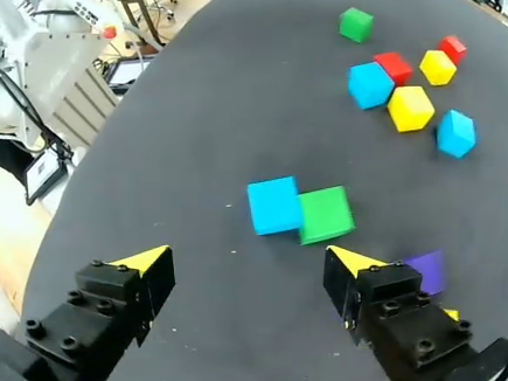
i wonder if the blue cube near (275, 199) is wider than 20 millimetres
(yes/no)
Yes
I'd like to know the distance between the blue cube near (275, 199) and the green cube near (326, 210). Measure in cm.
The distance is about 3.3 centimetres.
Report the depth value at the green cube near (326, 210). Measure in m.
Roughly 0.148 metres.
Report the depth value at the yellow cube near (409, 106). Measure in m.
Its depth is about 0.179 metres.
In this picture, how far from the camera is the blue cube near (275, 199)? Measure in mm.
153 millimetres or so.
